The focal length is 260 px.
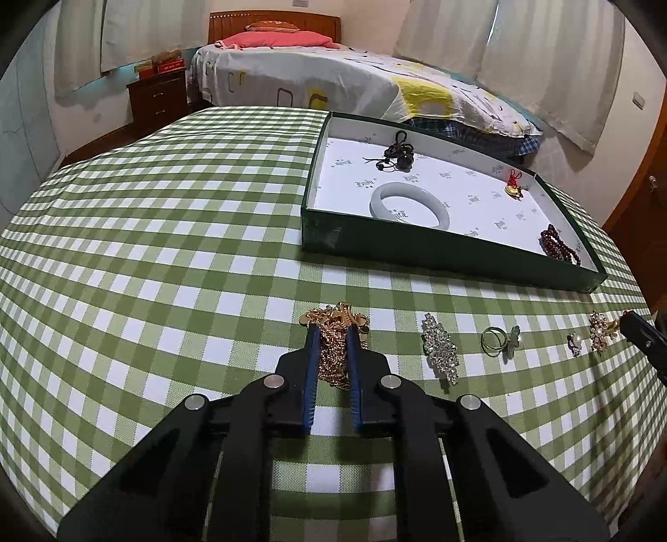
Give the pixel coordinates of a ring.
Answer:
[498,340]

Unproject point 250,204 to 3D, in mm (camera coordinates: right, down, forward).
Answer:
(-66, -51, 192)

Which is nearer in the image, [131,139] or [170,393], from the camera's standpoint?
[170,393]

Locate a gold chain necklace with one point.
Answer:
(334, 346)

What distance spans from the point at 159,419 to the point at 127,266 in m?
0.109

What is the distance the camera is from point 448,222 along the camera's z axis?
0.651 feet

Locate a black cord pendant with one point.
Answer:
(398, 154)

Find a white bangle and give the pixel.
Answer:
(409, 204)

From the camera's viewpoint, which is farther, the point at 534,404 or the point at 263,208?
the point at 263,208

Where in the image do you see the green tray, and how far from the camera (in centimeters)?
(438,250), 15.6 centimeters

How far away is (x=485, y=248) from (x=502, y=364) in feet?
0.254

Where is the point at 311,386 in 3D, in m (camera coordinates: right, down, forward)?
(-0.007, 0.038, 0.076)

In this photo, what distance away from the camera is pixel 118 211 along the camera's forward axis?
0.171 metres

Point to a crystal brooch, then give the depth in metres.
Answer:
(440, 352), 0.126 metres

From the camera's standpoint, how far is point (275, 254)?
16.3 cm

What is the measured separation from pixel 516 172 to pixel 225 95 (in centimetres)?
136.4

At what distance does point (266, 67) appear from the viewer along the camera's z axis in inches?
26.92

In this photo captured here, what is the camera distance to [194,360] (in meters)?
0.111

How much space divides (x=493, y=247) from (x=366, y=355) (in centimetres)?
11.9

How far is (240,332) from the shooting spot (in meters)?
0.126

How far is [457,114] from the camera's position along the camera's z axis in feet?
1.779

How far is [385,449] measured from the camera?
97 mm

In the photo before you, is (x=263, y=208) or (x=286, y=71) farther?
(x=286, y=71)
